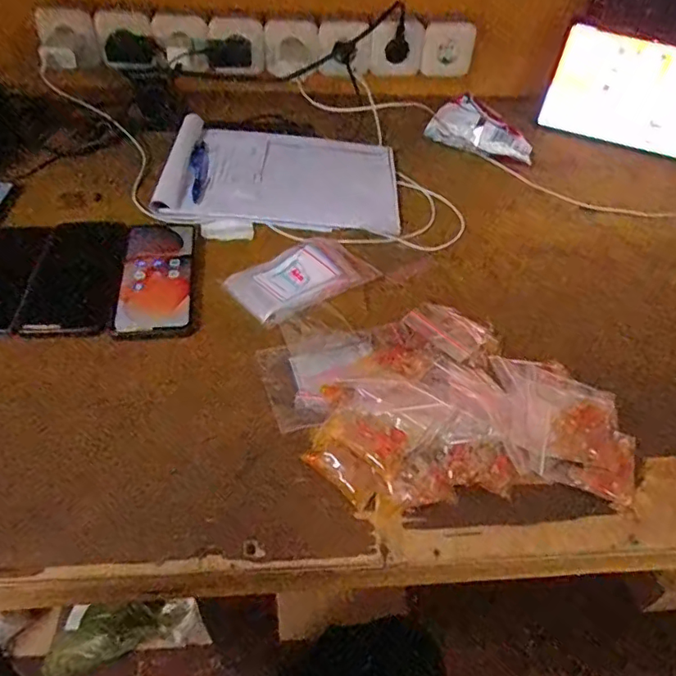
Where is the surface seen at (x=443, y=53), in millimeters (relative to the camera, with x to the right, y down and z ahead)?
(172, -463, 891)

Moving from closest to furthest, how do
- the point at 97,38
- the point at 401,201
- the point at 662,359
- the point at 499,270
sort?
1. the point at 662,359
2. the point at 499,270
3. the point at 401,201
4. the point at 97,38

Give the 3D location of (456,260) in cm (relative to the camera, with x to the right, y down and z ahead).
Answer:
(14.4, -9.4, 66.7)

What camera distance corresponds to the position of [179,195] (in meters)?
0.672

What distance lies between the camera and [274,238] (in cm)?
64.3

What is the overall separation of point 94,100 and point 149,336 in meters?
0.621

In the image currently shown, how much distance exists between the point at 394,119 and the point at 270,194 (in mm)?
264

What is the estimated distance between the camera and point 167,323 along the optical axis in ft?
1.758

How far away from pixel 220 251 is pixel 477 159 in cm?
44.1

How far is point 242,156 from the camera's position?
75.3 centimetres

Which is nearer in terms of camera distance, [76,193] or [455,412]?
[455,412]

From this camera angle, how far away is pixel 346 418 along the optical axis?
45.5cm

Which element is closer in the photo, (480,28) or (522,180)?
(522,180)

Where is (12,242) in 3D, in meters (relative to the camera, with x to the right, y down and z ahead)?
(-0.351, -0.104, 0.587)

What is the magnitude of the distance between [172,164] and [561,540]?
2.043 ft

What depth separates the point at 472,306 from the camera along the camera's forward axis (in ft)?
2.010

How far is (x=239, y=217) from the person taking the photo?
674 millimetres

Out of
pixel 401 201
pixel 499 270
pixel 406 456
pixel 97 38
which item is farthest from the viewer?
pixel 97 38

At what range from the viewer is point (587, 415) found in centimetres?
48.7

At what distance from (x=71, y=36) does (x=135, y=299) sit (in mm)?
483

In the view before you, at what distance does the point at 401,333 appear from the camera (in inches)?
21.83

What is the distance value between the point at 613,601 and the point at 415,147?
0.849 m

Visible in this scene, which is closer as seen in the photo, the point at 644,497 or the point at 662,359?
the point at 644,497
